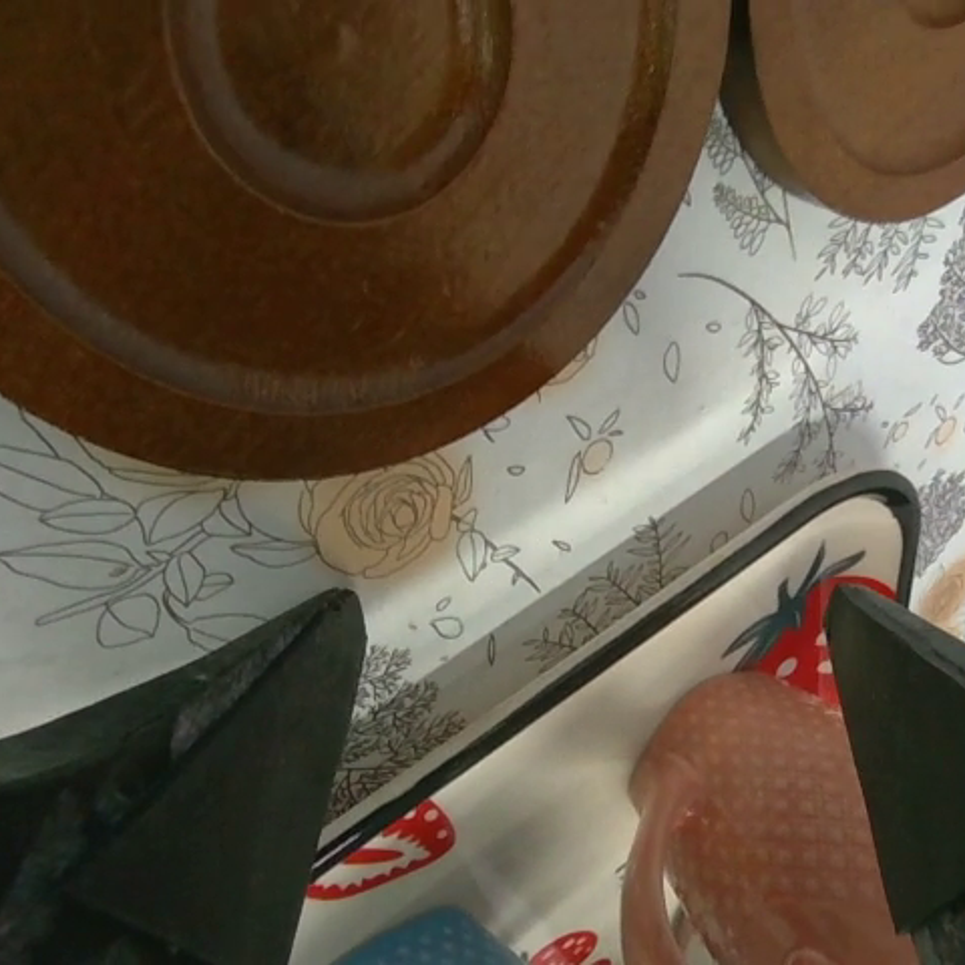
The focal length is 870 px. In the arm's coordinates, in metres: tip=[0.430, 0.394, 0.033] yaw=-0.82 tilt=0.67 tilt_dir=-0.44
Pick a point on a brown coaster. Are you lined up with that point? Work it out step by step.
Brown coaster: at (266, 226)
Going straight down, the gripper lands at: (513, 524)
Error right in the picture ≈ -0.035 m
Error up in the picture ≈ 0.068 m
Picture right, in the arm's axes = (cos(yaw), sin(yaw)) = (cos(-0.82), sin(-0.82)) = (0.682, -0.731)
Picture up, in the arm's axes = (-sin(yaw), cos(yaw)) = (0.731, 0.682)
Move = error right · picture right + error up · picture up = -0.035 · (0.682, -0.731) + 0.068 · (0.731, 0.682) = (0.026, 0.072) m
Goal = tip + move = (0.430, 0.394) + (0.026, 0.072) = (0.456, 0.466) m
Length of the move = √(0.026² + 0.072²) = 0.077 m
Lined up (within 0.02 m)? 0.077 ≥ 0.02, so no
